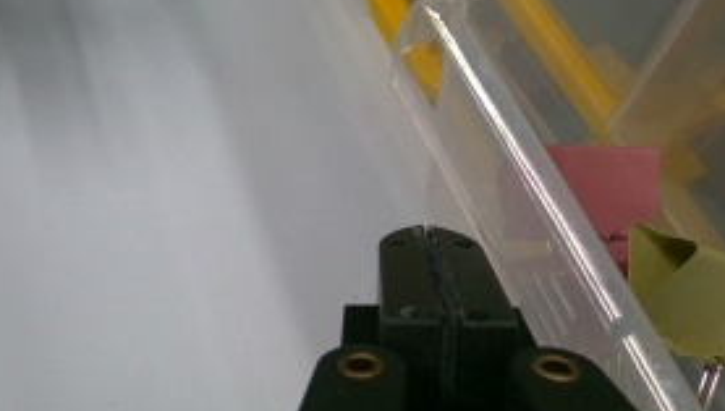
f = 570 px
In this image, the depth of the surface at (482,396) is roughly 7.7 cm.
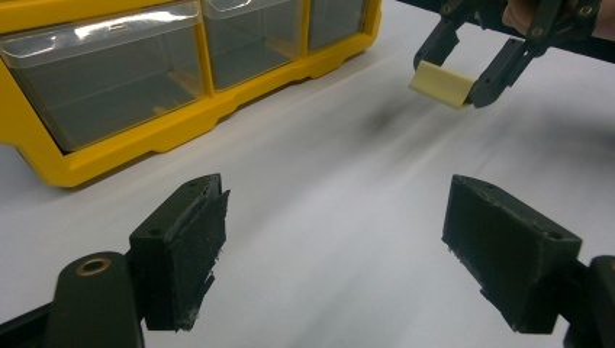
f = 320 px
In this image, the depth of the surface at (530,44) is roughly 18.8 cm.
